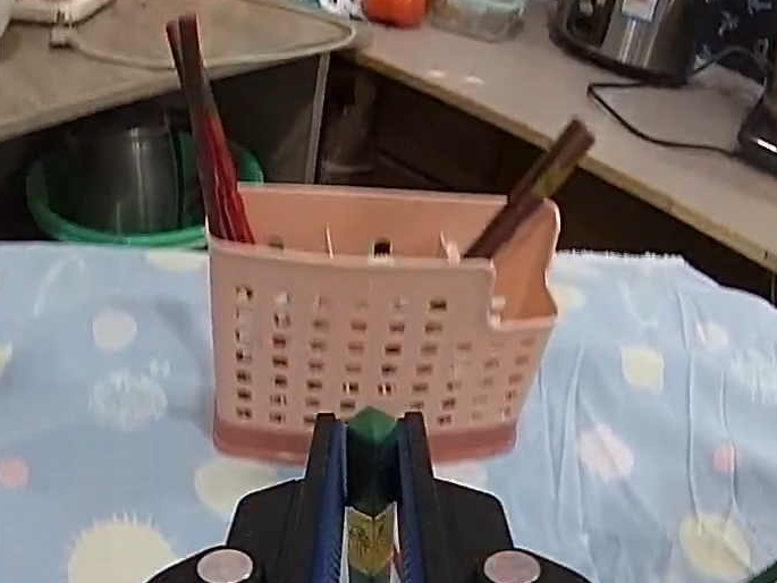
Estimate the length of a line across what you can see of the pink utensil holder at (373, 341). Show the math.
Actual span ≈ 17.7 cm
Edge pixels: (213, 322), (552, 331)
Apparent span = √((552 − 213)² + (331 − 322)²) = 339 px
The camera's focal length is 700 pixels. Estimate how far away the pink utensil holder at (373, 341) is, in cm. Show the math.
Depth = focal length × actual span / apparent span = 700 × 17.7 / 339 = 36.5 cm
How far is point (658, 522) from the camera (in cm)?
37.7
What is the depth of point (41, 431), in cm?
37.2
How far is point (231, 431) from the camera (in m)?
0.387
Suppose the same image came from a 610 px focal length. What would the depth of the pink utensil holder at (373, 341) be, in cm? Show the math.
Depth = focal length × actual span / apparent span = 610 × 17.7 / 339 = 31.8 cm
